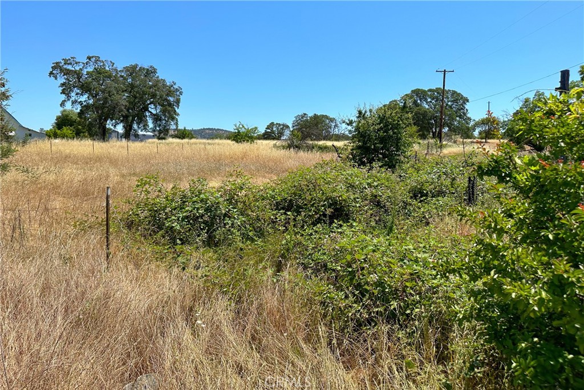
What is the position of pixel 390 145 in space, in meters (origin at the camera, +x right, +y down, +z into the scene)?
(3.13, -1.56, 10.24)

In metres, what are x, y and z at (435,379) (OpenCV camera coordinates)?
(0.86, 1.11, 1.94)

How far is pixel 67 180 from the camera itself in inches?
285

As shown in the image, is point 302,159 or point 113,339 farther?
point 302,159

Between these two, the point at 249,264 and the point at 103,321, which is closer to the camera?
the point at 103,321

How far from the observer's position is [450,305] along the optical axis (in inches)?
94.7

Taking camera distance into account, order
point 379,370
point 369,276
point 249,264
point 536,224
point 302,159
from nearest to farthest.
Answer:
point 536,224, point 379,370, point 369,276, point 249,264, point 302,159

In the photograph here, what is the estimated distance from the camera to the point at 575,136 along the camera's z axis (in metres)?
1.92

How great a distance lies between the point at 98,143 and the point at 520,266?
25.4 metres

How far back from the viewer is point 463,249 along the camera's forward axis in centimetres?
281

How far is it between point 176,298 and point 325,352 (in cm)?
139

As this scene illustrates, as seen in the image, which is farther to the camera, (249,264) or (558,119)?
(249,264)

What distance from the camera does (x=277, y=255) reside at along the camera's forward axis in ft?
12.3

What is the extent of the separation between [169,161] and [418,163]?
35.5ft

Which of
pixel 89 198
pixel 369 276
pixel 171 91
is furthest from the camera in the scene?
pixel 171 91

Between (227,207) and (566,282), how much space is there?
13.3 feet

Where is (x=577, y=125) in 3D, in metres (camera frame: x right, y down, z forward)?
(1.67, -0.41, 1.89)

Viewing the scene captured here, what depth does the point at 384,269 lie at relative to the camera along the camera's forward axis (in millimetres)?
2795

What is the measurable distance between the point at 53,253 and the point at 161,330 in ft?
5.37

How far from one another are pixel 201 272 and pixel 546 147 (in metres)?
3.11

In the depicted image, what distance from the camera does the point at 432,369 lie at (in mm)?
2045

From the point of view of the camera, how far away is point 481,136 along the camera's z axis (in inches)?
173

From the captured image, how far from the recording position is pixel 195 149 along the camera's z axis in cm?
1902
